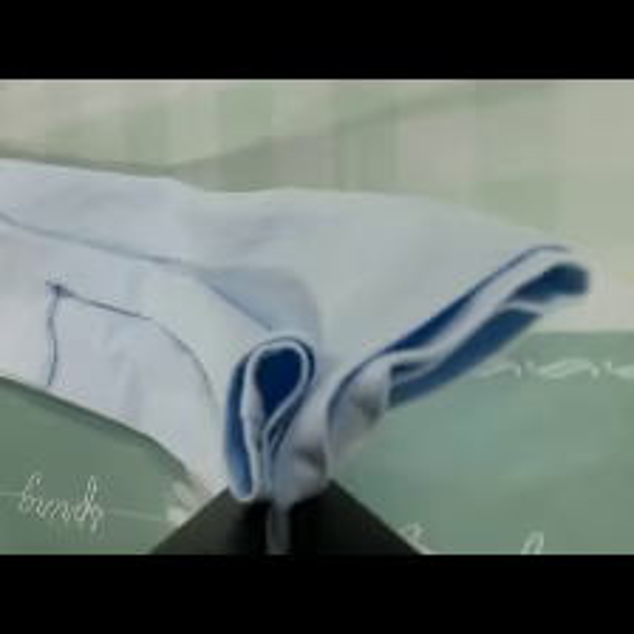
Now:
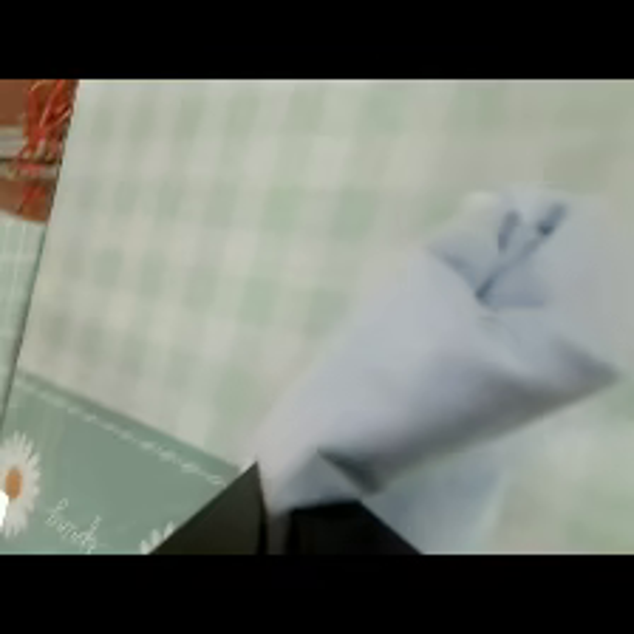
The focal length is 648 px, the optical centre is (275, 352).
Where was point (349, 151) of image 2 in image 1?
out of view
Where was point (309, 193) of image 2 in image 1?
out of view
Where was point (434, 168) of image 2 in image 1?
out of view
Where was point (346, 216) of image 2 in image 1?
out of view
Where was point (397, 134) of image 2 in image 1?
out of view
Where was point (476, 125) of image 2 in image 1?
out of view
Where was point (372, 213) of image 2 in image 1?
out of view
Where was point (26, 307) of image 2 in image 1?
out of view
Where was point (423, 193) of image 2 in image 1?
out of view
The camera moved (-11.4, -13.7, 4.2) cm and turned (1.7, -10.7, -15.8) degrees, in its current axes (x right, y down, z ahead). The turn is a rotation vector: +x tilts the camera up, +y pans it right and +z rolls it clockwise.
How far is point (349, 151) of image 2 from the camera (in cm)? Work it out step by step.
Same point in image 1: out of view, so can't triangulate
Depth ≈ 48.5 cm
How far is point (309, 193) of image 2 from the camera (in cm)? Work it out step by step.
Same point in image 1: out of view, so can't triangulate
Depth ≈ 50.4 cm
